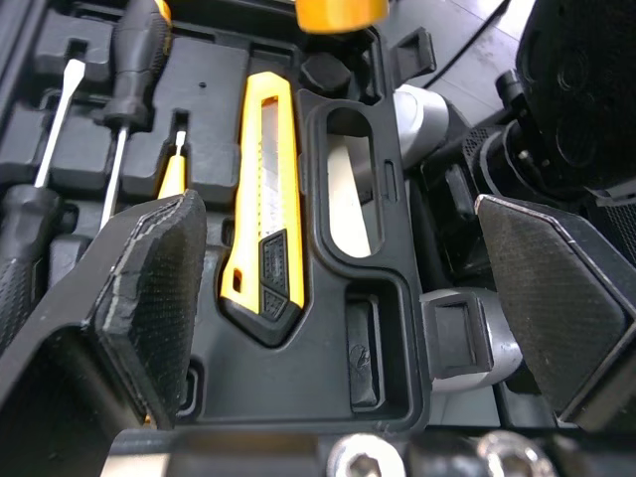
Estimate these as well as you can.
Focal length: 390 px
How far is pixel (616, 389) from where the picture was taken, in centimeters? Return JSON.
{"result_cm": 6.2}

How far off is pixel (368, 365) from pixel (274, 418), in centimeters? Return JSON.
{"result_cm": 5.1}

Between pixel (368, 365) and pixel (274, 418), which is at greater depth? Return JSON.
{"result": "pixel (368, 365)"}

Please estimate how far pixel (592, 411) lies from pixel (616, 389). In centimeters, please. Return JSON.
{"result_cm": 0.7}

